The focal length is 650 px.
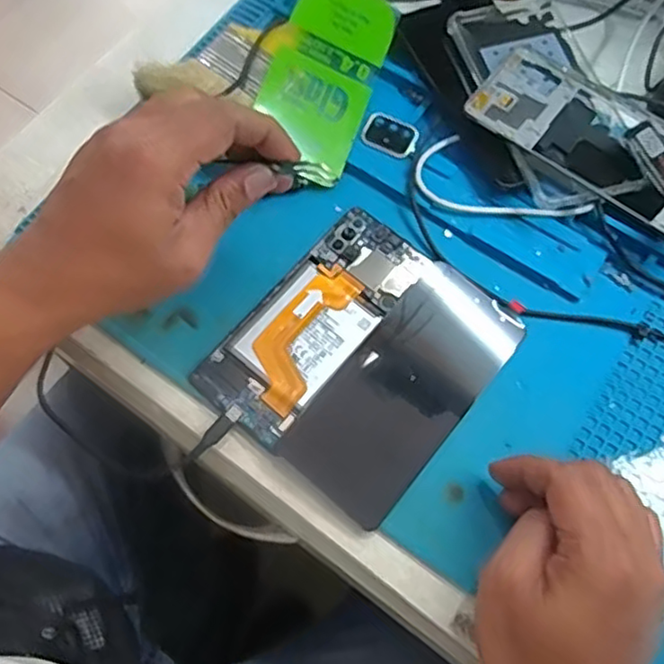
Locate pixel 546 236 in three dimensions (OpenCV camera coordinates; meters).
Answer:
(0.136, -0.061, 0.428)

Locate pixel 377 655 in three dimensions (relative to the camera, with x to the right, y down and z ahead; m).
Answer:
(0.035, 0.259, 0.524)

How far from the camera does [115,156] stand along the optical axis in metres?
0.290

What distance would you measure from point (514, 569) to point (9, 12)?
1.612 meters

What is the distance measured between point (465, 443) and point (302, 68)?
0.884 ft

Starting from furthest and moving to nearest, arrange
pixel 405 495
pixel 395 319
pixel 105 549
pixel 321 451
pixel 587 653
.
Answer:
1. pixel 321 451
2. pixel 395 319
3. pixel 105 549
4. pixel 405 495
5. pixel 587 653

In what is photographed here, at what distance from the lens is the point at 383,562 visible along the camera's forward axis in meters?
0.360

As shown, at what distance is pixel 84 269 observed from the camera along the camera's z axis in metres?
0.285

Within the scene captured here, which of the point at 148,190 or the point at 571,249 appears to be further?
the point at 571,249

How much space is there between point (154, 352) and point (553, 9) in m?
0.366

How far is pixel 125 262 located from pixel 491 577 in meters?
0.225

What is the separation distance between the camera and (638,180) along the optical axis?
423mm

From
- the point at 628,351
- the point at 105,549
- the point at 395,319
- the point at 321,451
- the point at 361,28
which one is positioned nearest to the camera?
the point at 628,351

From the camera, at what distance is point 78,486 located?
0.566 metres

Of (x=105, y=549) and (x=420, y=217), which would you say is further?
(x=105, y=549)

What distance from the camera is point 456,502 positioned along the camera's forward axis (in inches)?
14.56

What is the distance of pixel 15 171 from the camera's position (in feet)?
1.420

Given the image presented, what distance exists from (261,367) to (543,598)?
7.39 inches

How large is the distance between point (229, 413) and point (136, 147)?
15.8 centimetres

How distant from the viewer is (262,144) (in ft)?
1.065

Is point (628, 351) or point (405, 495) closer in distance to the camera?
point (405, 495)

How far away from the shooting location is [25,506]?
52.7 centimetres

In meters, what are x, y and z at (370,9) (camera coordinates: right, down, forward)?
(0.026, -0.232, 0.471)
